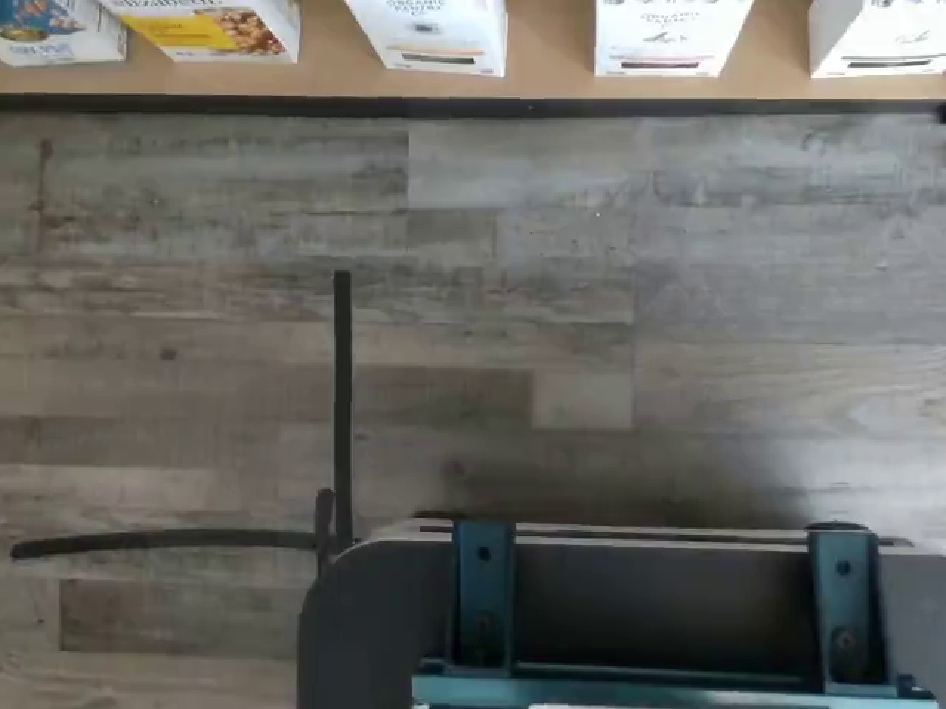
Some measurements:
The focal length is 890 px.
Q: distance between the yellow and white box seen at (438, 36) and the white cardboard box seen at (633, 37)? about 17 centimeters
